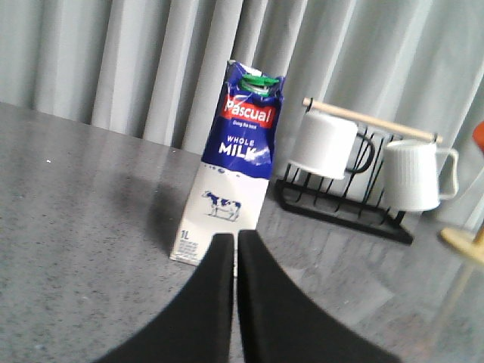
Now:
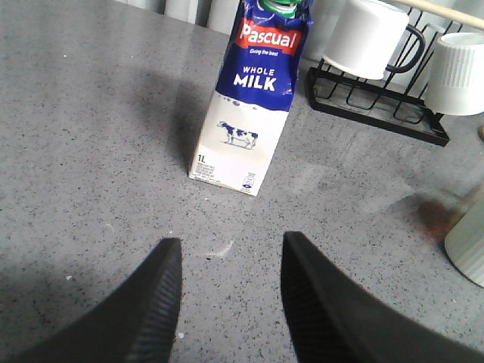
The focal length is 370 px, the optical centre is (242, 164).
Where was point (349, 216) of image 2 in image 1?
[336, 297]
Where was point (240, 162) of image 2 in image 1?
hidden
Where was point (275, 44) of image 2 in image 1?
[254, 119]
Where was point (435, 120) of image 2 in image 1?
[396, 224]
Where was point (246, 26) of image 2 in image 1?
[229, 101]
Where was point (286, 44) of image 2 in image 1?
[262, 119]
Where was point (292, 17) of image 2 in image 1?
[266, 96]
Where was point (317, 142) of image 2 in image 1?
[293, 235]
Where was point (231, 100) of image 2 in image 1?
[217, 168]
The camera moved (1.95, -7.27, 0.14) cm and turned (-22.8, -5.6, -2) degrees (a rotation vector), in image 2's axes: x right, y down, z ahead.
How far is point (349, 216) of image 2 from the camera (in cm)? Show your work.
Match in image 1: (336, 297)
Lens distortion: small
Corrected for the turn = (336, 297) rotated by (22.8, 5.6, 2) degrees = (367, 150)
Shift in y = 150 - 216 = -66 px
Pixels from centre = 150 - 164 = -14 px
Depth = (focal length · move down - pixels from centre · move ahead) / shift = (370 · (-7.27) - (-14) · 0.14) / (-66) = (-2689.9 - (-1.96)) / (-66) = -2687.94 / (-66) = 40.7 cm
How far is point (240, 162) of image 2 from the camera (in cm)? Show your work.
Match in image 1: hidden, so can't triangulate
Depth by eye ≈ 35.5 cm
